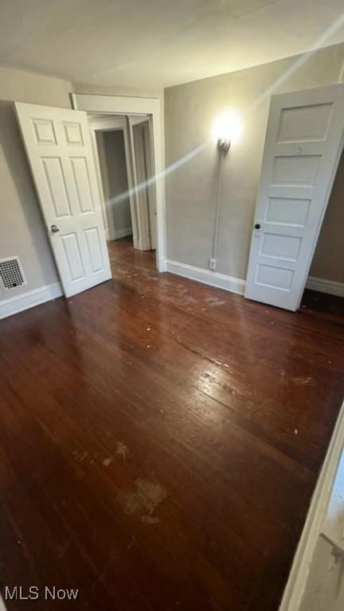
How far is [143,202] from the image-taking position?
4.81m

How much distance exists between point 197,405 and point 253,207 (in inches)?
87.0

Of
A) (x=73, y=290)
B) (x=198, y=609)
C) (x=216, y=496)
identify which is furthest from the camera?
(x=73, y=290)

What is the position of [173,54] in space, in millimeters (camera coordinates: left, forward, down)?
(-10, 2131, -2032)

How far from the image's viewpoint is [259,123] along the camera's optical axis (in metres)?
2.62

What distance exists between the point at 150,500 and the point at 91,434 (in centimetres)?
56

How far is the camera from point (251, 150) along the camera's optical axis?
276 centimetres

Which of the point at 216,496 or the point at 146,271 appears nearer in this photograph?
the point at 216,496

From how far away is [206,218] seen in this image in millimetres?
3385

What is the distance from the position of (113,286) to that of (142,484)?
2.65 m

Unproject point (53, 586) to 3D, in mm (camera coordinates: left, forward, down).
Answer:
(498, 1108, 1185)

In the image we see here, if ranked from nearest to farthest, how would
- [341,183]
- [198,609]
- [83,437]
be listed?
[198,609]
[83,437]
[341,183]

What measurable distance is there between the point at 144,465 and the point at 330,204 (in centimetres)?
311

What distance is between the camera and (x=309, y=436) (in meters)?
1.67

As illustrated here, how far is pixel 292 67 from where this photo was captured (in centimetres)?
231

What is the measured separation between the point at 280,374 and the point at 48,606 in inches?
73.7

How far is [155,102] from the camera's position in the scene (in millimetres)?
3178

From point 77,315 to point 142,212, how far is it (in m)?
2.67

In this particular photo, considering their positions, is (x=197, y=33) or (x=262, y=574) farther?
(x=197, y=33)

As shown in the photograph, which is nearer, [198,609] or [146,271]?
[198,609]

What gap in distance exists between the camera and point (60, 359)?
237cm

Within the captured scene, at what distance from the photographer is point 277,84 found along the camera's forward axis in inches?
96.0

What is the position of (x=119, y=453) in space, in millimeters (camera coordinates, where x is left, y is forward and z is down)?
(315, 1593, 898)
